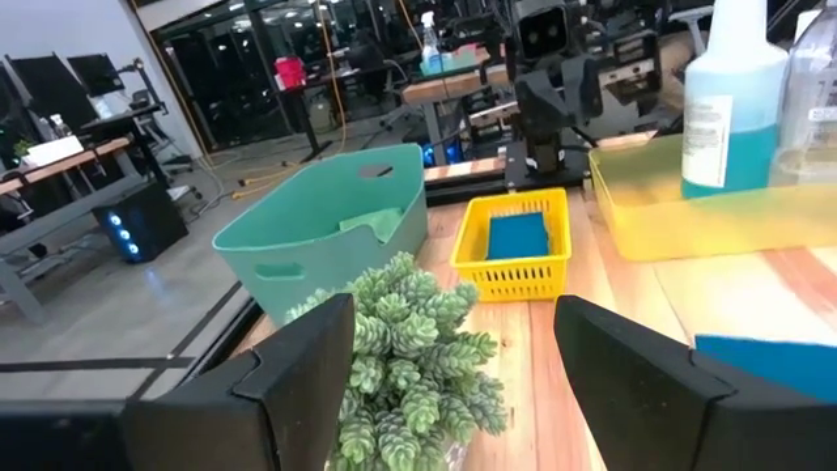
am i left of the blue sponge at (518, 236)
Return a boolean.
True
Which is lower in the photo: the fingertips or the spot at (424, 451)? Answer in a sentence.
In the photo, the spot at (424, 451) appears lower than the fingertips.
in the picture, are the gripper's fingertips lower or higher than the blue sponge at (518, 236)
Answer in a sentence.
The gripper's fingertips are lower in the picture.
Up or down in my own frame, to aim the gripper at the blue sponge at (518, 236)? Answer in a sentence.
It's down in the gripper's frame.
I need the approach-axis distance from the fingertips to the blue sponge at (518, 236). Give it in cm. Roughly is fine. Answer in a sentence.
The blue sponge at (518, 236) is 36 centimetres ahead.
